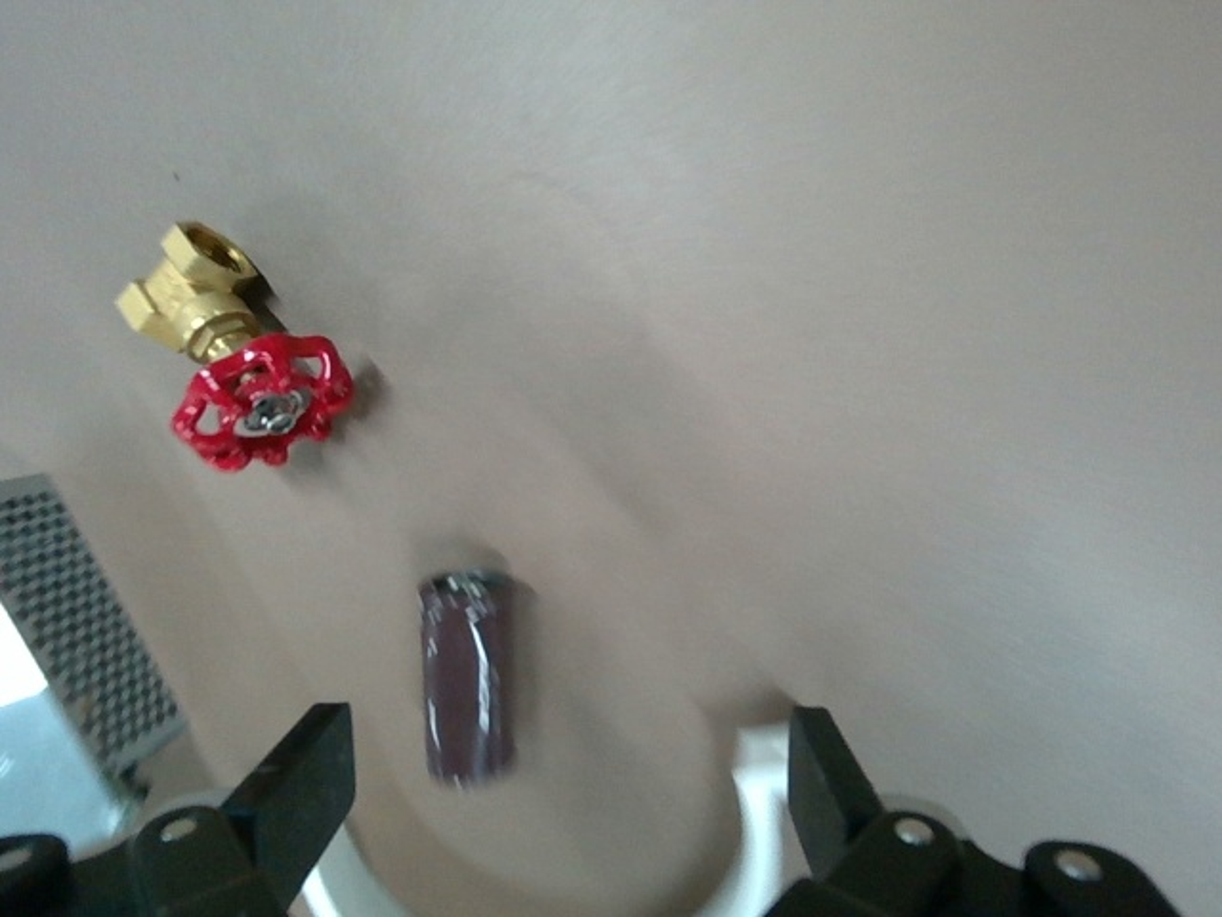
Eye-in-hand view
Is the capacitor narrow enough for the robot's fingers, which open to 1.6 inches? Answer in JSON.
Answer: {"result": true}
In the photo, does the capacitor lie right or left of the red handwheel? Answer in JSON.
Answer: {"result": "right"}
For the red handwheel to reach the capacitor, which vertical direction in the image does it need to move? Answer in JSON.
Answer: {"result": "down"}
